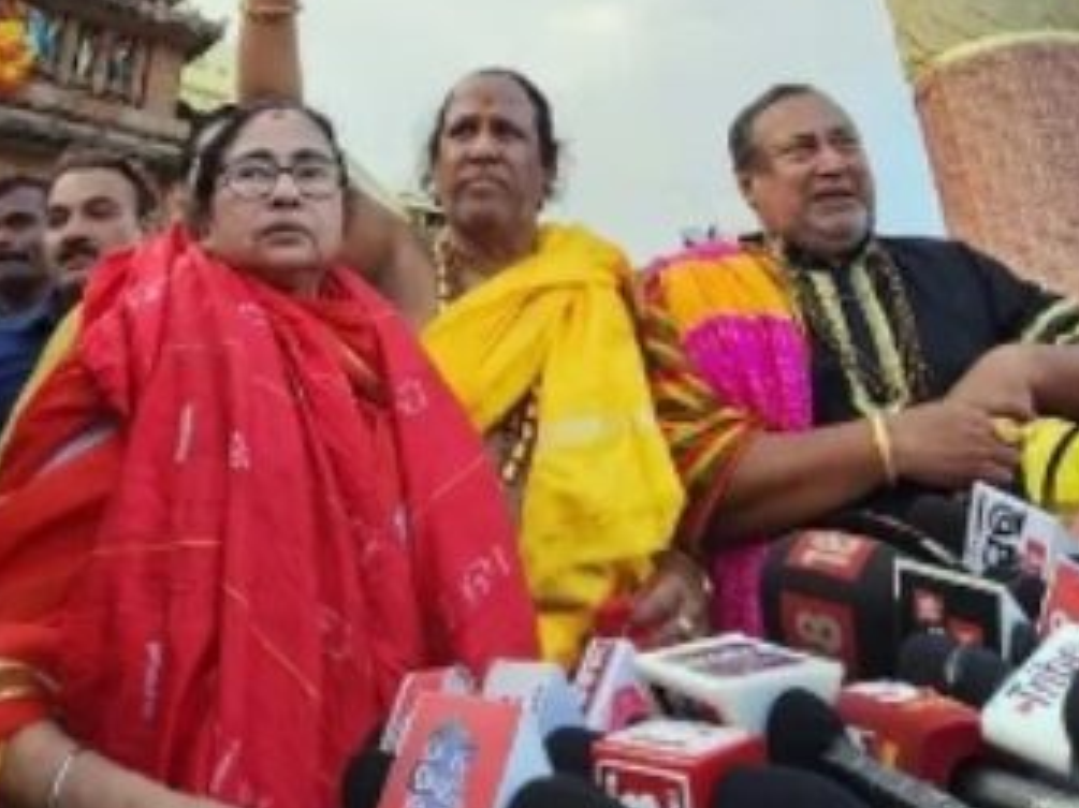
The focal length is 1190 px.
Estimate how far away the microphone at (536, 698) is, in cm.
97.3
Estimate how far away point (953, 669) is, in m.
0.996
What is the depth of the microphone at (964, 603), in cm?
110.3
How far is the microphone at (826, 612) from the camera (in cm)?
120.3
